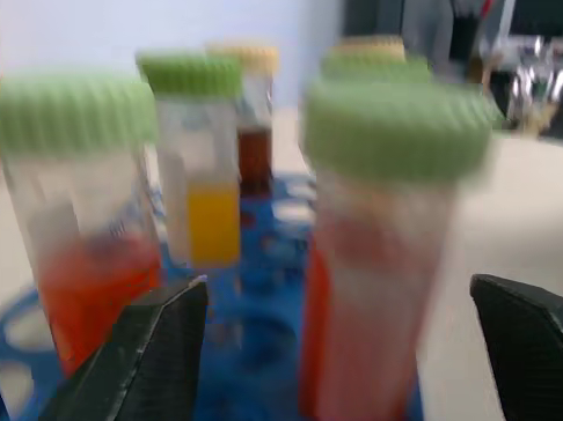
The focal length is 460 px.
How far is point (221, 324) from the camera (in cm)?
14.5
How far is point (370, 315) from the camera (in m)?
0.093
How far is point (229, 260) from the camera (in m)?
0.182
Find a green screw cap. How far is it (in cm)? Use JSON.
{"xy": [368, 131], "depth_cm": 7.7}
